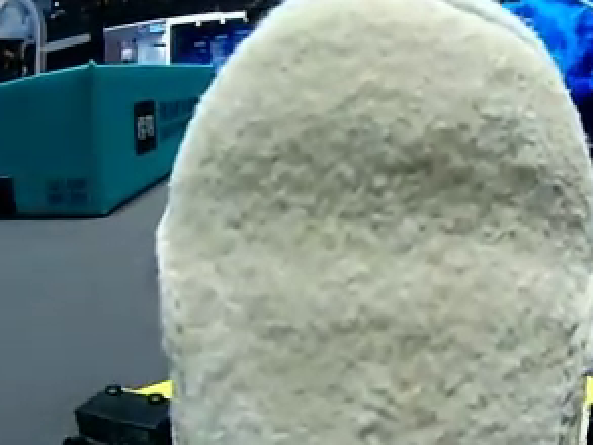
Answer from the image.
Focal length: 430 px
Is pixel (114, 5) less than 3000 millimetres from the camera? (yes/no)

No

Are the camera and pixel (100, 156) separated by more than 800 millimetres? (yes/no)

No

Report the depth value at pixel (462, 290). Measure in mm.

50 millimetres

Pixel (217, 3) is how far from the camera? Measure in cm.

458.1 centimetres

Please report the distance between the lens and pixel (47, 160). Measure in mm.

372 millimetres

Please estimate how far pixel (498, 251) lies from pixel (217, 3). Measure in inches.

209.3 inches

